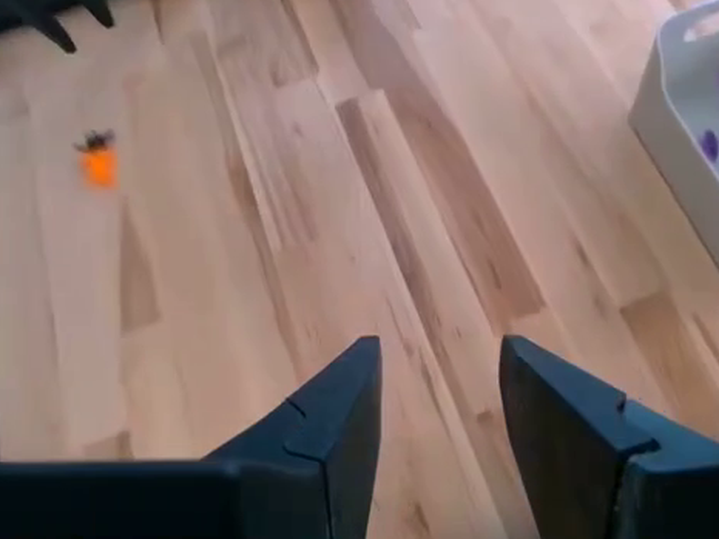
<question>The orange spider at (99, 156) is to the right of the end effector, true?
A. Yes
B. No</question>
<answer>B</answer>
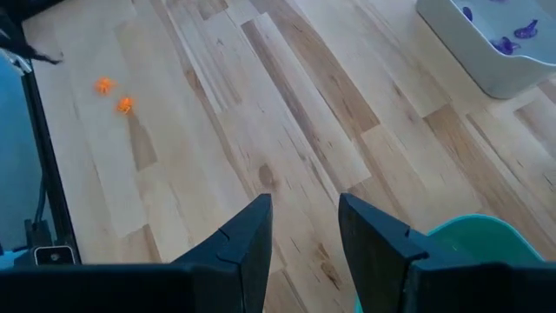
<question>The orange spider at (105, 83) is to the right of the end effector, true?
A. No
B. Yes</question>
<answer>A</answer>
